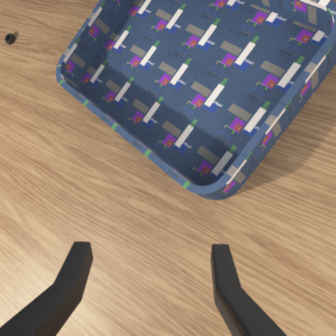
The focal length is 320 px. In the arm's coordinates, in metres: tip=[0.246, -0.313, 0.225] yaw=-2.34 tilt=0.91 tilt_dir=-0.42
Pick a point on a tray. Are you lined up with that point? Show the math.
Tray: pixel (202, 79)
Spot straight below the gripper: (256, 251)
Error right in the picture ≈ -0.054 m
Error up in the picture ≈ 0.197 m
Picture right, in the arm's axes = (cos(yaw), sin(yaw)) = (cos(-2.34), sin(-2.34)) = (-0.696, -0.718)
Picture up, in the arm's axes = (-sin(yaw), cos(yaw)) = (0.718, -0.696)
Move = error right × picture right + error up × picture up = -0.054 × (-0.696, -0.718) + 0.197 × (0.718, -0.696) = (0.179, -0.098) m
Target = tip + move = (0.246, -0.313) + (0.179, -0.098) = (0.425, -0.411) m
Distance to move = √(0.179² + (-0.098)²) = 0.204 m
Lined up (within 0.02 m)? 0.204 ≥ 0.02, so no
